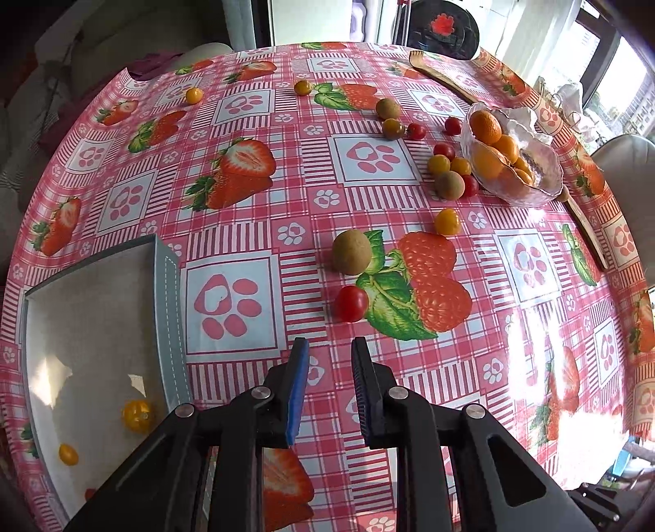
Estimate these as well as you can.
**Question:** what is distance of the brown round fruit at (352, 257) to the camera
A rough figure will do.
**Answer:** 6 in

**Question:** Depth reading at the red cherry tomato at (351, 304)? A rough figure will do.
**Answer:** 6 in

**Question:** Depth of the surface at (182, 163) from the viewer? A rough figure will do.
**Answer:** 8 in

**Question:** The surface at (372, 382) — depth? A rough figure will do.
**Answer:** 3 in

